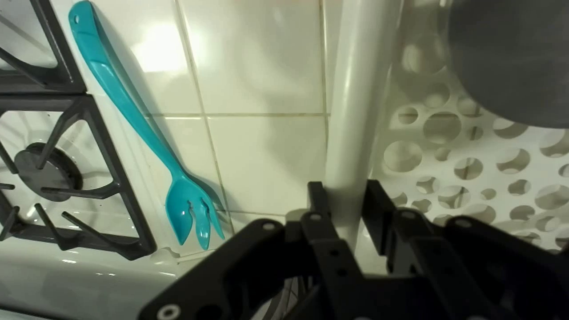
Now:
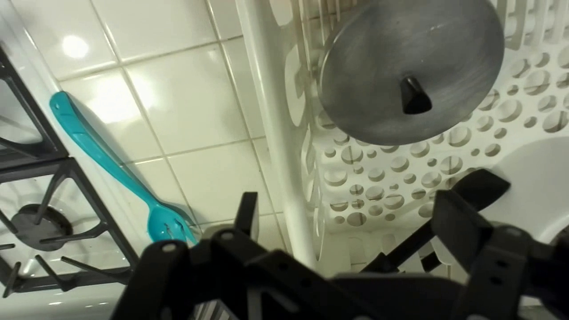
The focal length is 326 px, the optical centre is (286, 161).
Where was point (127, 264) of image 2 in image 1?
[136, 234]
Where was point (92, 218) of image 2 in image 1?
[106, 174]
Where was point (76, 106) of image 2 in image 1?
[103, 26]
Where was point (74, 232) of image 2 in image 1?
[84, 186]
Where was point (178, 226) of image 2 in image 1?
[203, 208]
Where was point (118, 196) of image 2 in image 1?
[138, 155]
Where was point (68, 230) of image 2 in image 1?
[77, 182]
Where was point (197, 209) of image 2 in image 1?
[230, 191]
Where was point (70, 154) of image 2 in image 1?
[88, 91]
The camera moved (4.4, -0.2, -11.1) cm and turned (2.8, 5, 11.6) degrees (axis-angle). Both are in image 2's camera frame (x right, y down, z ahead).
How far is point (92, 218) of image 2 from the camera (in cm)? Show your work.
In image 1: (106, 174)
Lens distortion: small
Without the rotation = (106, 174) rotated by (-2.8, -5, -11.6) degrees = (74, 232)
Shift in x = 74 − 92 = -18 px
Pixels from centre = 74 − 286 = -212 px
Depth = (focal length × move right − pixels from centre × move ahead) / shift = (326 × 4.4 − (-212) × (-11.1)) / (-18) = (1434.4 − 2353.2) / (-18) = -918.8 / (-18) = 51.0 cm
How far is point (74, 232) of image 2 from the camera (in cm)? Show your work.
In image 1: (84, 186)
Lens distortion: small
Without the rotation = (84, 186) rotated by (-2.8, -5, -11.6) degrees = (52, 250)
Shift in x = 52 − 74 = -22 px
Pixels from centre = 52 − 286 = -234 px
Depth = (focal length × move right − pixels from centre × move ahead) / shift = (326 × 4.4 − (-234) × (-11.1)) / (-22) = (1434.4 − 2597.4) / (-22) = -1163 / (-22) = 52.9 cm
